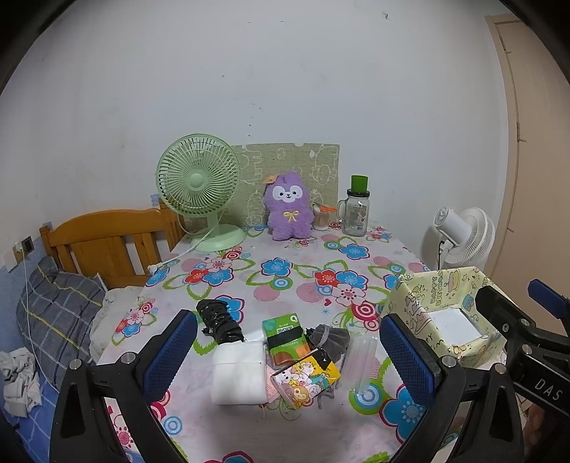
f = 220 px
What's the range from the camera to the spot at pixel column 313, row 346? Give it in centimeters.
29 cm or so.
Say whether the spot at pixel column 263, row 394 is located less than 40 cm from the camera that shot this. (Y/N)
Y
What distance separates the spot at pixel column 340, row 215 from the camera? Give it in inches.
Estimated at 31 in.
